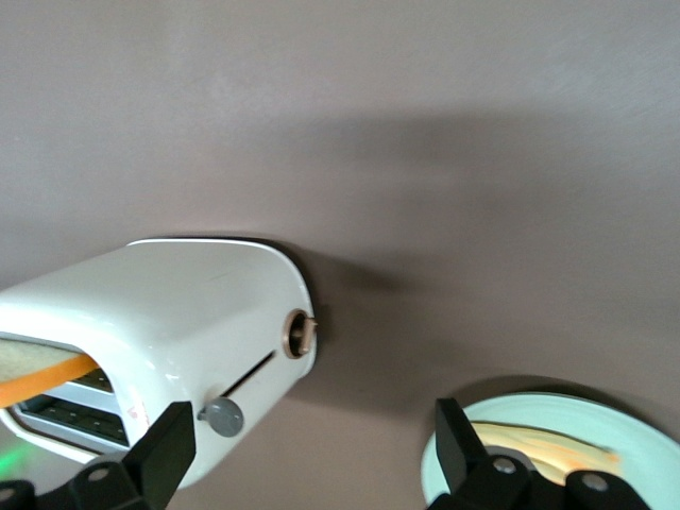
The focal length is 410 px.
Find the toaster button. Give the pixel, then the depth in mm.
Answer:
(223, 415), 230 mm

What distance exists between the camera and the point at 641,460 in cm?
28.2

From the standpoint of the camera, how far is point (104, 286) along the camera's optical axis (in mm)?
279

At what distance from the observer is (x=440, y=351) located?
1.075 ft

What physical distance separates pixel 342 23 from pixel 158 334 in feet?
0.781

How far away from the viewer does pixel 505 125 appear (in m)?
0.262

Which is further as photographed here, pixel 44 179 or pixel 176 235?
pixel 44 179

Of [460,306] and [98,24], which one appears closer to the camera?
[460,306]

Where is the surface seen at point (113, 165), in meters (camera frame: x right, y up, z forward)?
(-0.237, 0.093, 0.416)

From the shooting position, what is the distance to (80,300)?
259mm

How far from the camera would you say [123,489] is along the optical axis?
8.7 cm

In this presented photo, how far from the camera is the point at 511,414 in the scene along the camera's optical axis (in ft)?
1.021

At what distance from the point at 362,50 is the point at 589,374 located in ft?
0.910

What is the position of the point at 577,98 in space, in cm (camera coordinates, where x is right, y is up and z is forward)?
(13.9, 9.4, 24.2)

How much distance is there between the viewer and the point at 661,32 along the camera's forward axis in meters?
0.219

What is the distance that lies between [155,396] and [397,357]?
19.1 centimetres

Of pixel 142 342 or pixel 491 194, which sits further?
pixel 491 194

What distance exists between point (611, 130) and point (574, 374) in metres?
0.167
